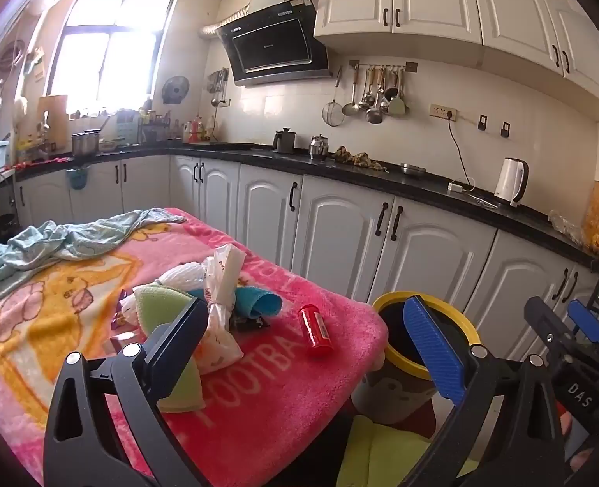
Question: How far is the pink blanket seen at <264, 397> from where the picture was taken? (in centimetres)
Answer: 23.2 centimetres or so.

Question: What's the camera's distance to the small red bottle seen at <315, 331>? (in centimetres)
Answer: The depth is 31.3 centimetres.

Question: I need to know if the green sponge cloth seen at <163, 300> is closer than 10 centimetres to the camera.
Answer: no

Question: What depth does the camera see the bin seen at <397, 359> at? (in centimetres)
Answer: I'd estimate 35.3 centimetres.

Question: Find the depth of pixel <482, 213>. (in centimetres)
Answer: Approximately 60.7 centimetres.

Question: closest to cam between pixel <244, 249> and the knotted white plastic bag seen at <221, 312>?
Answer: The knotted white plastic bag seen at <221, 312> is closer to the camera.

